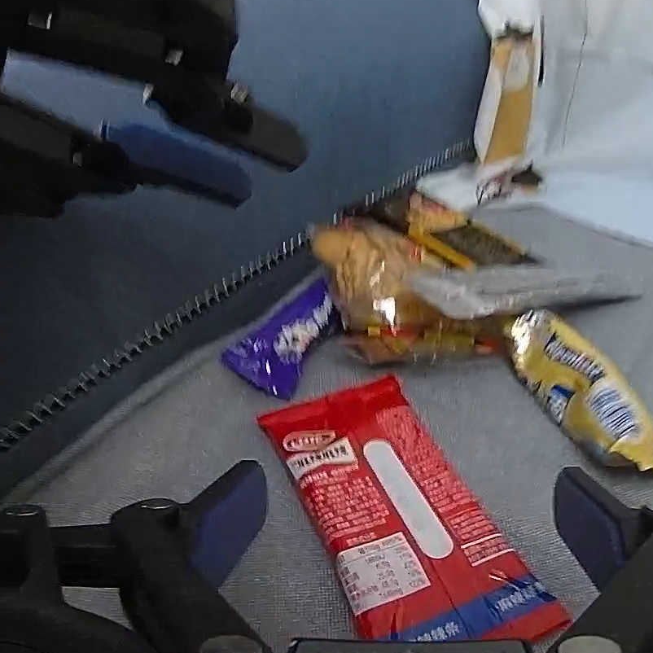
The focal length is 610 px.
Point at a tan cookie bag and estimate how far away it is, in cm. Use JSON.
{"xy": [369, 275], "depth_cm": 29.1}
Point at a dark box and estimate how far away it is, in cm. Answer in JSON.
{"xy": [466, 243], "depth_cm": 34.9}
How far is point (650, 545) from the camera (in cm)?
8.0
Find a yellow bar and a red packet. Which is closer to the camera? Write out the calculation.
Yellow bar: pixel (589, 401), depth ~ 24.9 cm
Red packet: pixel (409, 511), depth ~ 21.8 cm
Depths: 21.8 < 24.9
Closer: red packet
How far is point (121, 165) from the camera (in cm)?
17.7
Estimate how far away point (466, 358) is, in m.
0.304
